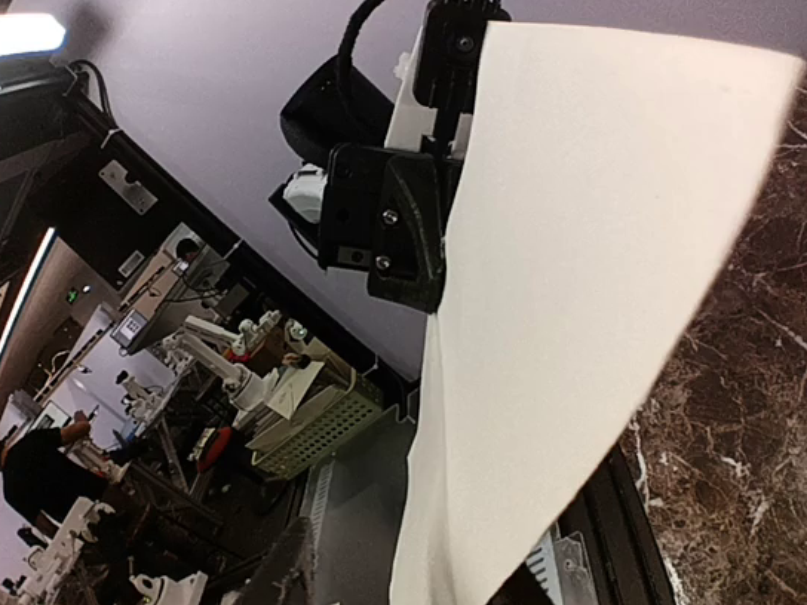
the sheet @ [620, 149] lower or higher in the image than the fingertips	higher
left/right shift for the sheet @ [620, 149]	2.8 cm right
